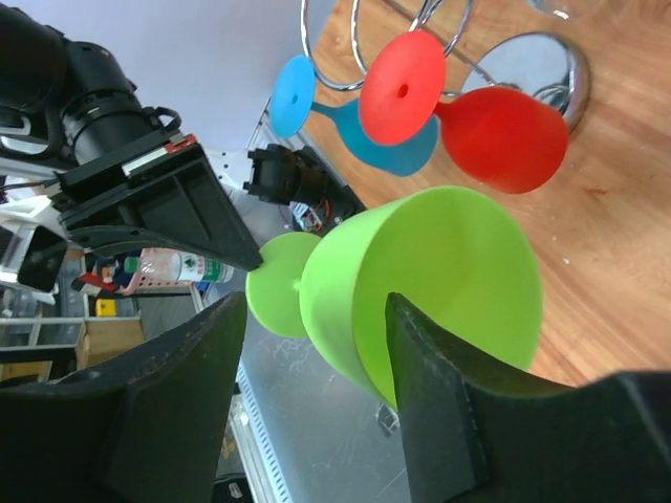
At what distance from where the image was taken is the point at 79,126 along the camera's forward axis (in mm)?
270

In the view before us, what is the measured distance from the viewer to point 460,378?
0.236 ft

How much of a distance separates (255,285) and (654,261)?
341 millimetres

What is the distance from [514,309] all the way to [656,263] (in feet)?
0.907

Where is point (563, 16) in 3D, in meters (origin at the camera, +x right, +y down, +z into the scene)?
(0.213, -0.215, 0.372)

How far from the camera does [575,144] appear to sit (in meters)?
0.410

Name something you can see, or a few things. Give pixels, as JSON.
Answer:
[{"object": "bowl", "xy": [419, 293]}, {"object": "red glass", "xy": [503, 136]}]

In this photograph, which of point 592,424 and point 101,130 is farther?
point 101,130

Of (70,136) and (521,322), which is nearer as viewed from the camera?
(521,322)

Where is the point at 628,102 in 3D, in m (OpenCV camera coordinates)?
(0.277, -0.137, 0.377)

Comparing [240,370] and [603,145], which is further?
[240,370]

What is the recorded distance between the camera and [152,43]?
0.734 metres

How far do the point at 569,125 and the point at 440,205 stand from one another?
346 millimetres

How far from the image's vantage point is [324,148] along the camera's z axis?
73.5cm

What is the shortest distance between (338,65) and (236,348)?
69.7 cm

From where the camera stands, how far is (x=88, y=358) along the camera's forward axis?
10.817ft

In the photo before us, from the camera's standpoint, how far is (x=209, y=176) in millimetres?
276

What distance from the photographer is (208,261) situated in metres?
0.899
